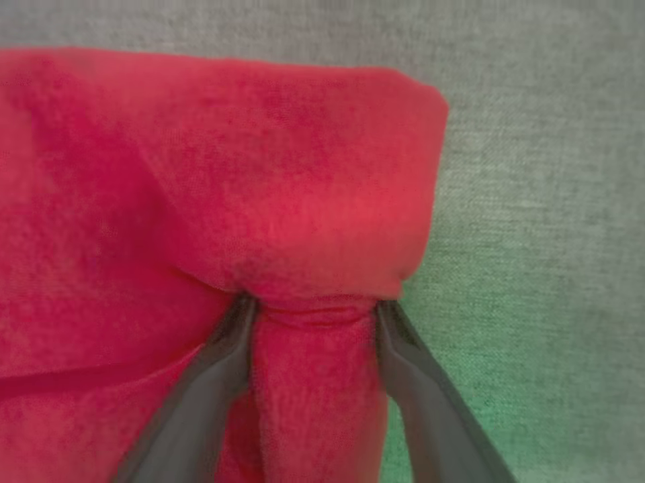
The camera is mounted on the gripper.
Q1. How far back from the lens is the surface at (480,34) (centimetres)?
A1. Close to 8.9 centimeters.

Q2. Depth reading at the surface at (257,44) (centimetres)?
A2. The depth is 8.8 centimeters.

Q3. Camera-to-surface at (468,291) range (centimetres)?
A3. Roughly 9.2 centimeters.

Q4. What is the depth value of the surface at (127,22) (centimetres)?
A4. The surface at (127,22) sits about 8.8 centimeters away.

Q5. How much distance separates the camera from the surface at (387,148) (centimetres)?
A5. Maybe 8.4 centimeters.

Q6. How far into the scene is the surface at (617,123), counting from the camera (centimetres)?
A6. 9.0 centimeters or so.

